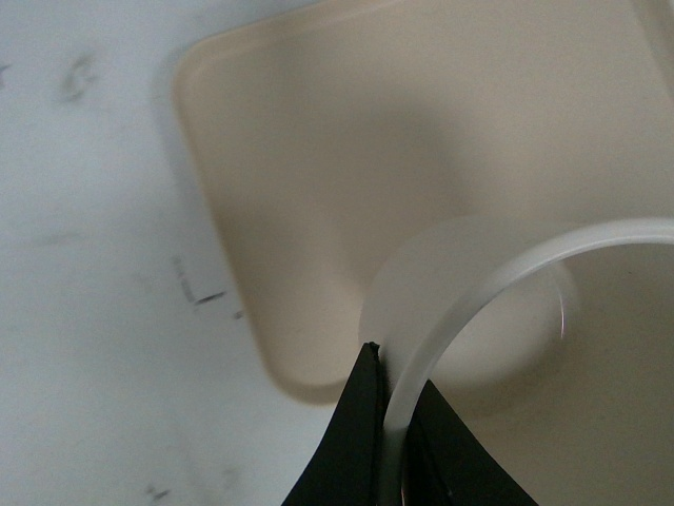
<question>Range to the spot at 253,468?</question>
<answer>Approx. 9.1 in.</answer>
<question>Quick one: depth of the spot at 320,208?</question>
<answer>Approx. 9.7 in.</answer>
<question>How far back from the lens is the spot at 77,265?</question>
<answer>Approx. 9.4 in.</answer>
